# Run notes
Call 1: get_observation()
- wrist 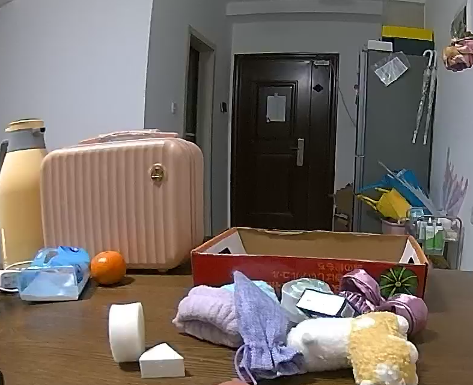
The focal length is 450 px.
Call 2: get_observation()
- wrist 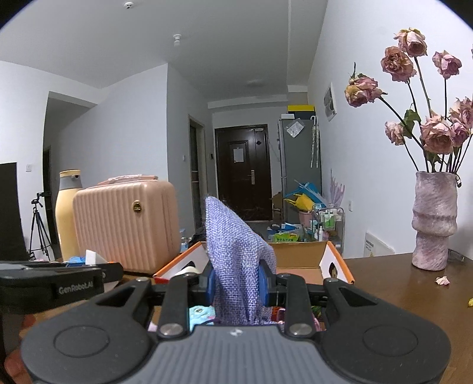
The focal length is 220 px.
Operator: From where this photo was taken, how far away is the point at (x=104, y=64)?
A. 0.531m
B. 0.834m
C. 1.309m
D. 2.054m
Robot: D
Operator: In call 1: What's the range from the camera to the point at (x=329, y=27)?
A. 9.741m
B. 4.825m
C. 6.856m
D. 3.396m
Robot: B
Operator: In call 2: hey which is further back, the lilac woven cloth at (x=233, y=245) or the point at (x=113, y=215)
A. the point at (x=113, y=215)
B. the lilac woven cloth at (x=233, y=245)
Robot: A
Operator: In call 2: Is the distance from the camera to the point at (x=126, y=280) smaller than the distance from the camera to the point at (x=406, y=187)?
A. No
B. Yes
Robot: B
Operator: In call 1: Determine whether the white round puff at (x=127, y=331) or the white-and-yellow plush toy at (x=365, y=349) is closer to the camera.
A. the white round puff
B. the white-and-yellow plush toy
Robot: B
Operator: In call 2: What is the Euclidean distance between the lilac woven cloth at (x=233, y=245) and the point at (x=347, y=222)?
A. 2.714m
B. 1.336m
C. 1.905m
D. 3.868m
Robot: C
